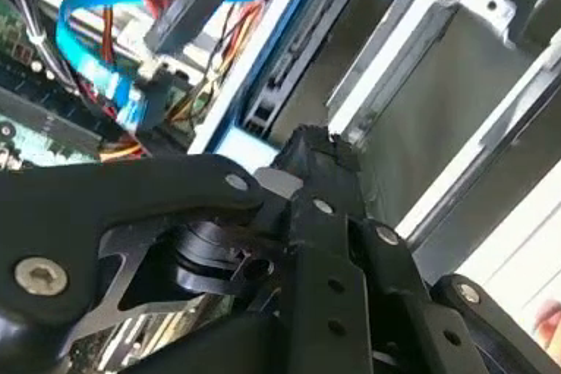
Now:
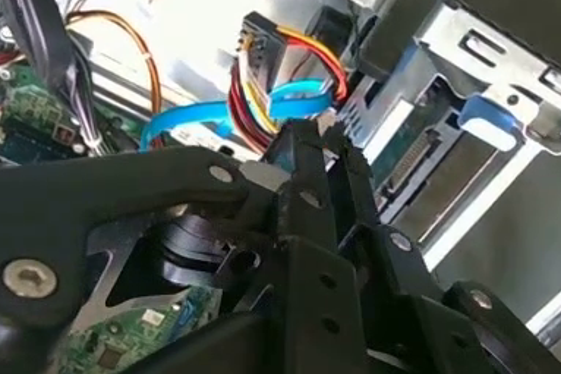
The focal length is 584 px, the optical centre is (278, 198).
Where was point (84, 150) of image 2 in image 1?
[41, 67]
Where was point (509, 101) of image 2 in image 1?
out of view
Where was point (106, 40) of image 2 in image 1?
out of view
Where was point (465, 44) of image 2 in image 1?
out of view
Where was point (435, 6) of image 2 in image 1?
out of view
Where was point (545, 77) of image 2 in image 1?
out of view
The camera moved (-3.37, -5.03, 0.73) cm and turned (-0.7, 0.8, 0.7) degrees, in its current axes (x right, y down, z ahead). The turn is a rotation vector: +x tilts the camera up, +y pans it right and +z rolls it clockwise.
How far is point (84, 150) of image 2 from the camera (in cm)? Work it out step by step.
Match in image 1: (41, 67)
Lens distortion: small
With the camera's turn undone = (41, 67) rotated by (0.7, -0.8, -0.7) degrees = (29, 62)
Shift in y = 62 − 150 = -88 px
Pixels from centre = 62 − 198 = -136 px
Depth = (focal length × move down − pixels from centre × move ahead) ÷ shift = (584 × (-5.03) − (-136) × 0.73) ÷ (-88) = (-2937.52 − (-99.28)) ÷ (-88) = -2838.24 ÷ (-88) = 32.3 cm
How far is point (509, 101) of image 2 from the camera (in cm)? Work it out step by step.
Match in image 1: out of view, so can't triangulate
Depth ≈ 16.3 cm
